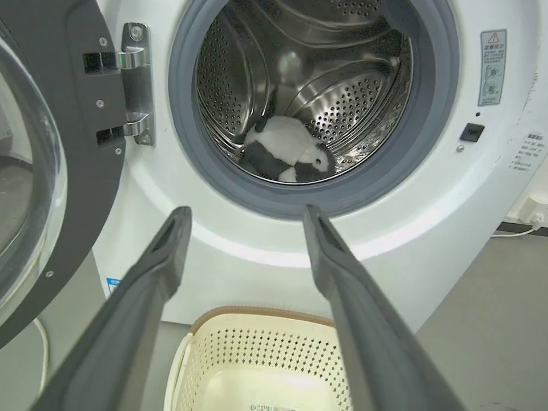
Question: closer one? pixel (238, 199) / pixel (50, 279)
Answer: pixel (50, 279)

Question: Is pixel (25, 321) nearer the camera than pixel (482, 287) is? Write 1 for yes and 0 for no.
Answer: 1

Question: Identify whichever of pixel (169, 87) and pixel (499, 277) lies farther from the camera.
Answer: pixel (499, 277)

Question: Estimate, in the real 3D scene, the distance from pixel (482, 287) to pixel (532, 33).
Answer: about 76.8cm

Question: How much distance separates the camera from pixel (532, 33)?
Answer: about 28.6cm

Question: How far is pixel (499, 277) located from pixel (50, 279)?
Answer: about 111.6cm

